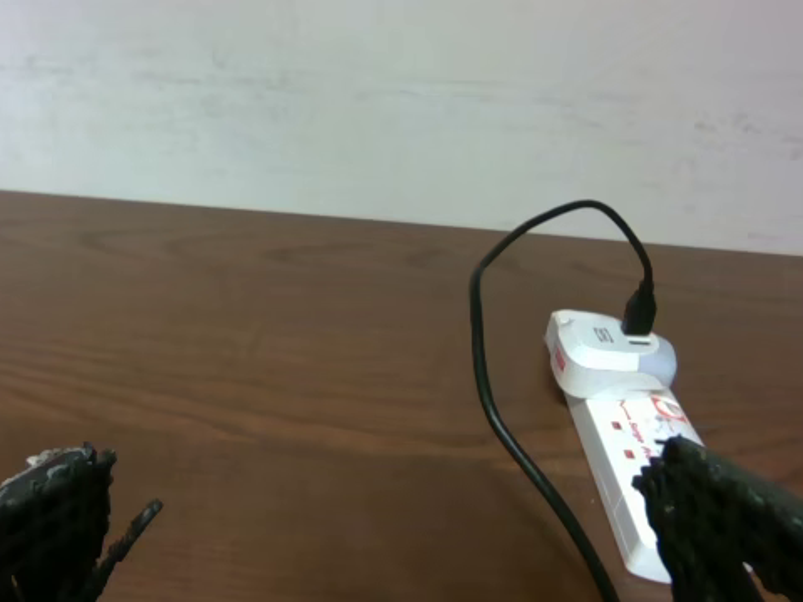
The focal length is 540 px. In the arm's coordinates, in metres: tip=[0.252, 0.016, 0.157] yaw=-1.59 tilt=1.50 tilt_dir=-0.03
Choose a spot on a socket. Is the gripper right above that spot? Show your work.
Socket: pixel (624, 417)
Spot straight below the gripper: below the image
Error right in the image ≈ 0.155 m
Error up in the image ≈ 0.179 m
Image right, in the arm's axes = (cos(yaw), sin(yaw)) = (cos(-1.59), sin(-1.59)) = (-0.019, -1.000)
Image up, in the arm's axes = (-sin(yaw), cos(yaw)) = (1.000, -0.019)
Move = error right × image right + error up × image up = 0.155 × (-0.019, -1.000) + 0.179 × (1.000, -0.019) = (0.176, -0.158) m
New position = tip + move = (0.252, 0.016) + (0.176, -0.158) = (0.428, -0.142) m
Length of the move = √(0.176² + (-0.158)²) = 0.237 m
Lined up (within 0.02 m)? 0.237 ≥ 0.02, so no
